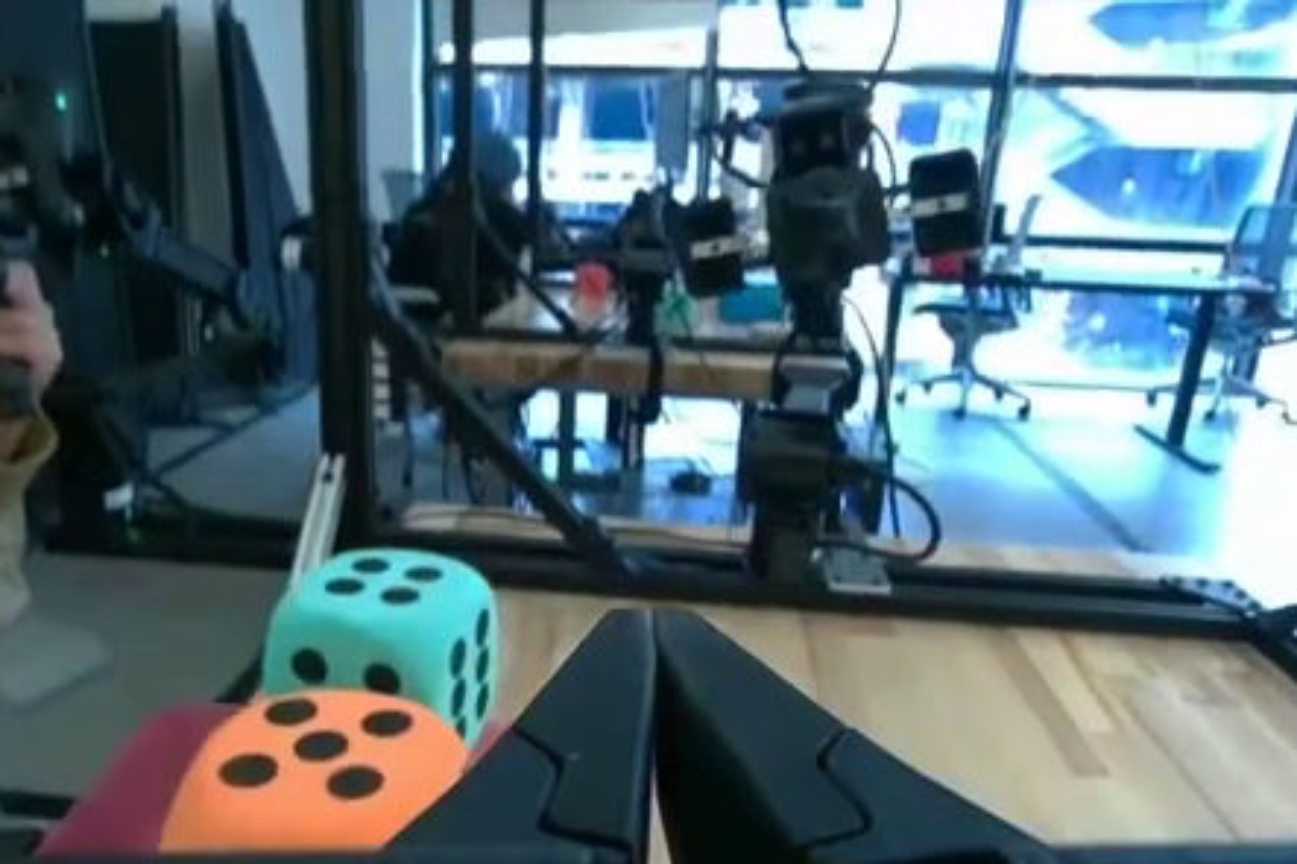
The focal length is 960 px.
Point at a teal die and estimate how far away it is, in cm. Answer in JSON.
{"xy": [385, 622], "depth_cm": 37.8}
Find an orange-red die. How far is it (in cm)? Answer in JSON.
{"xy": [326, 765], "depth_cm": 28.4}
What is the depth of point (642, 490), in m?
2.912
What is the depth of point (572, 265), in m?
2.421
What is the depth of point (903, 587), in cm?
78.3
